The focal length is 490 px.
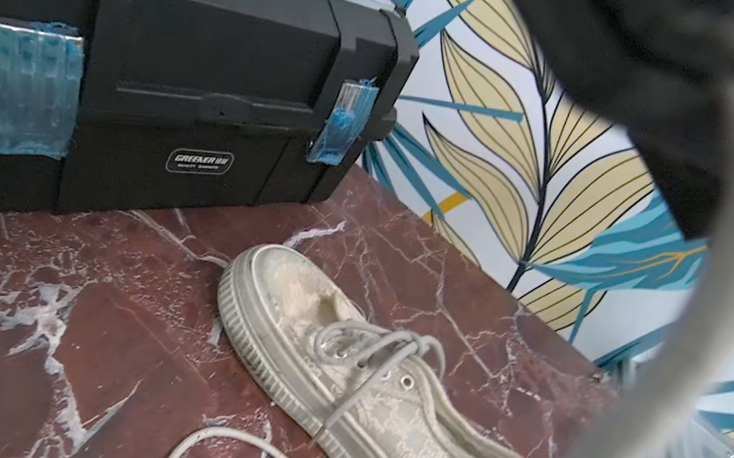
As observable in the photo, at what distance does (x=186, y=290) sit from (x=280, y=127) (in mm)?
142

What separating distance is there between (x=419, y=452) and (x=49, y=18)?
0.309 metres

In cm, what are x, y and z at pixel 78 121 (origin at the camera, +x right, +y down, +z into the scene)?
(-17.5, -6.2, 27.9)

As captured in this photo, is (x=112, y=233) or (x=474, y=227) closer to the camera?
(x=112, y=233)

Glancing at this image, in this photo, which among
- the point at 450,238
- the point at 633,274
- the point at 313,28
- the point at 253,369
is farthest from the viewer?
the point at 450,238

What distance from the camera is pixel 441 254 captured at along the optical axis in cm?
62.6

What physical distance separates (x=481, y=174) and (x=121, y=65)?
498mm

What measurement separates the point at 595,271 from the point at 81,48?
620 millimetres

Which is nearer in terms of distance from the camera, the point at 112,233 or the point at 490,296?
the point at 112,233

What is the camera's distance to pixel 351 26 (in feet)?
1.329

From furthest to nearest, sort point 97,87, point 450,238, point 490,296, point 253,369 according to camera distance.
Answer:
point 450,238
point 490,296
point 253,369
point 97,87

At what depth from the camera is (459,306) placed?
22.14 inches

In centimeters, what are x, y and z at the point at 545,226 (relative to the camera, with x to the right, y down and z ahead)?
(21.2, 0.2, 68.5)

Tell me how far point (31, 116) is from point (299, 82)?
198 mm

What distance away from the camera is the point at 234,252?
416 mm

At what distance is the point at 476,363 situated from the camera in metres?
0.507

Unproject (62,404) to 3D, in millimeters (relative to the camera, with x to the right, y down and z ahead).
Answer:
(-173, 93, 245)

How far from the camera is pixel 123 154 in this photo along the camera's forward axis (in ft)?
1.077

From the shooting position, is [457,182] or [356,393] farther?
[457,182]

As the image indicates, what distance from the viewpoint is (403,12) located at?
477 mm

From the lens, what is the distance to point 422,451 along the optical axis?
0.993ft

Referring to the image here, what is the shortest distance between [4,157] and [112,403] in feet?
0.519

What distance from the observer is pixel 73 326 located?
0.281 metres
